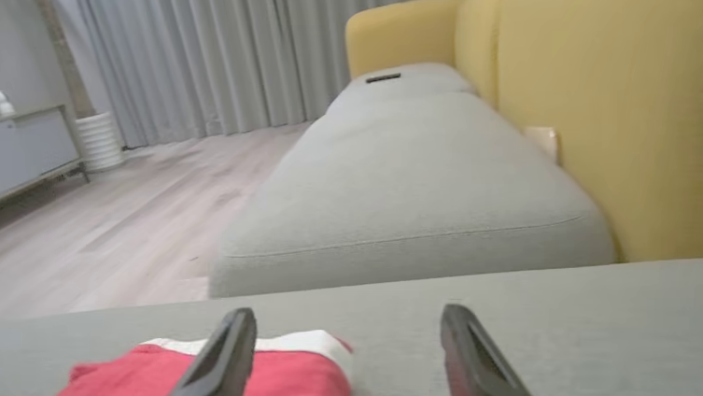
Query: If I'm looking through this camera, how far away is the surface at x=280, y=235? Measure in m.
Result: 0.648 meters
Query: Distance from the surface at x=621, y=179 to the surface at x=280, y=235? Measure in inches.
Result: 18.1 inches
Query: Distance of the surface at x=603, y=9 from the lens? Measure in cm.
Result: 68.7 centimeters
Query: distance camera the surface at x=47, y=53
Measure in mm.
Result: 3335 millimeters
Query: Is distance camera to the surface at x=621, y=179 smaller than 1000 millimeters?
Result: Yes
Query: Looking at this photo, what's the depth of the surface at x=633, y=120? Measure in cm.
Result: 59.0 centimeters
